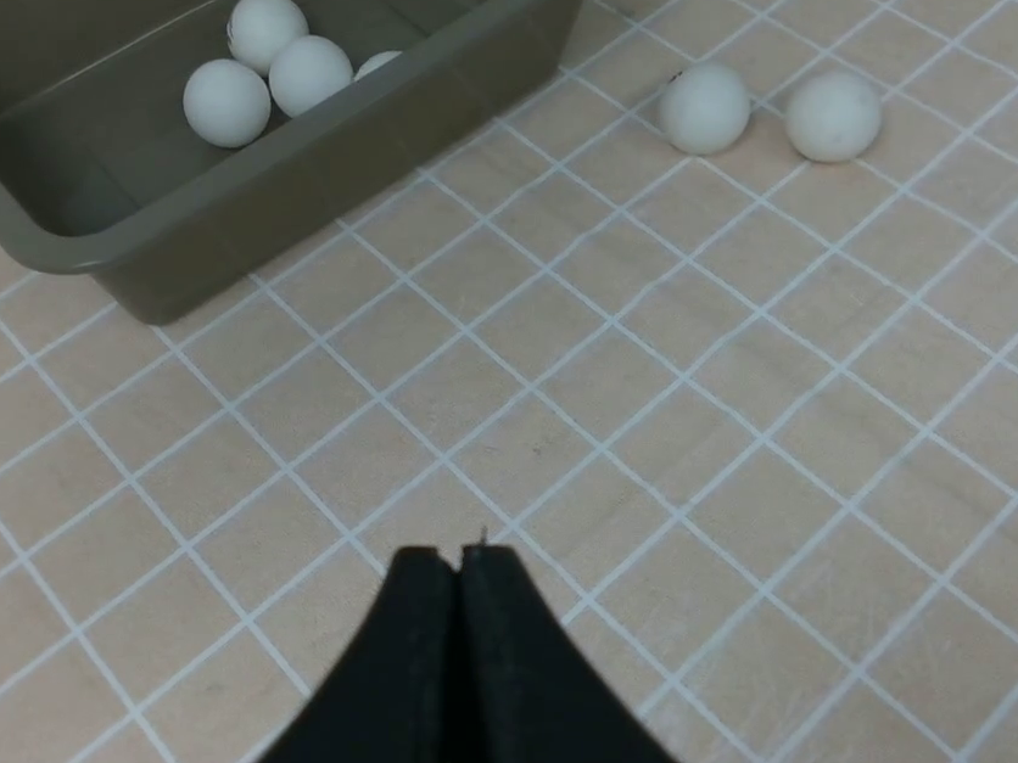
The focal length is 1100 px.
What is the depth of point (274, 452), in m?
0.435
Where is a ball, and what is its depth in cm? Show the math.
Position in the image: (835, 106)
Edges: (833, 72), (833, 162)
Size in the image = 162 - 72 = 90 px
True size ≈ 3.9 cm
Depth = focal length × true size / size in the image = 1100 × 3.9 / 90 = 47.7 cm
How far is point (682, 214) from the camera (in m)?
0.491
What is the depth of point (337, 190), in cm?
47.6
